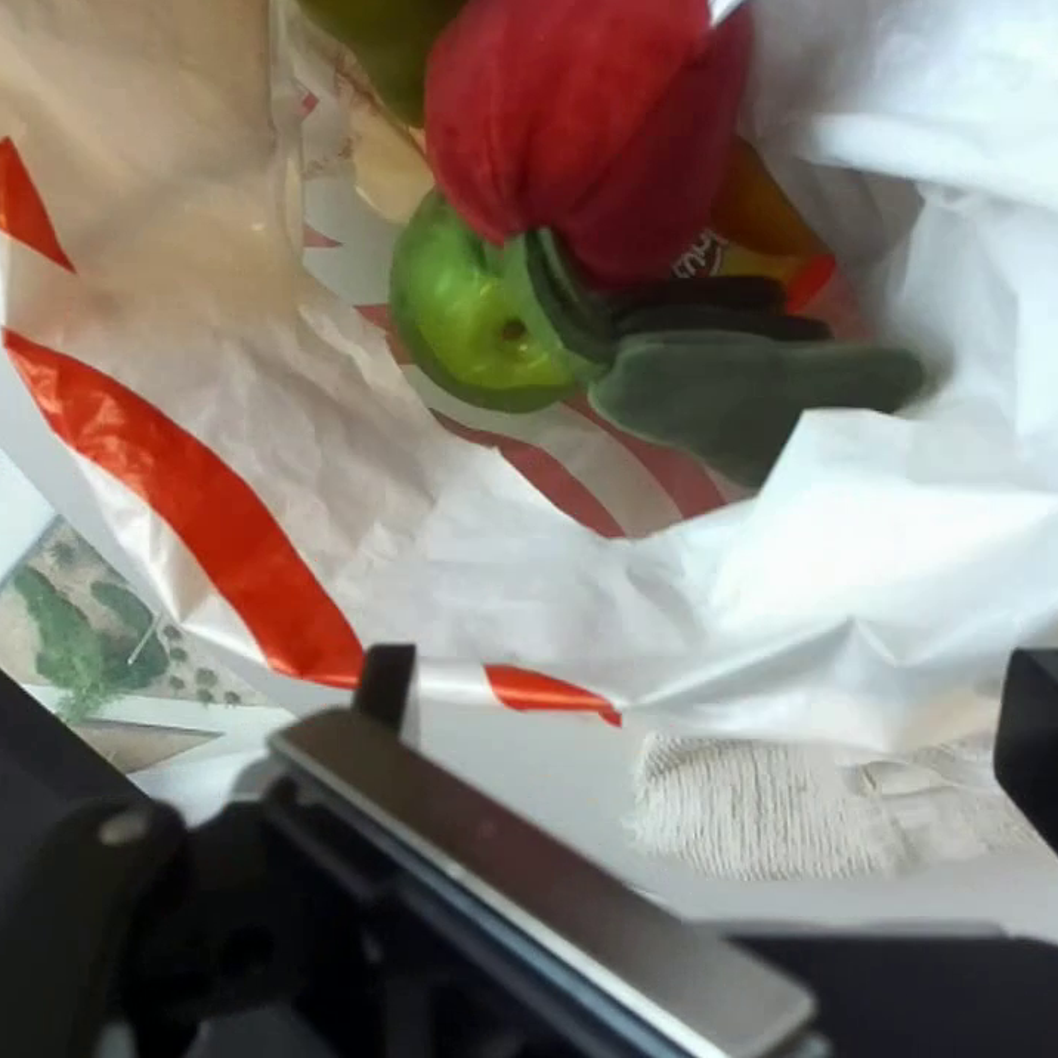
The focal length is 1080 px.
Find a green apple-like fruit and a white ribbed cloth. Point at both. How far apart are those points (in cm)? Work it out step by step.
Green apple-like fruit: at (467, 316), depth ≈ 33.0 cm
White ribbed cloth: at (763, 811), depth ≈ 54.1 cm
Difference across the image ≈ 24.8 cm
Depth difference = 54.1 - 33.0 = 21.1 cm
Distance = √(difference across the image² + depth difference²) = √(24.8² + 21.1²) = 32.6 cm
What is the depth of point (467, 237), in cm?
32.4
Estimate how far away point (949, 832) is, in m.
0.497
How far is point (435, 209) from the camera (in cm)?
33.3
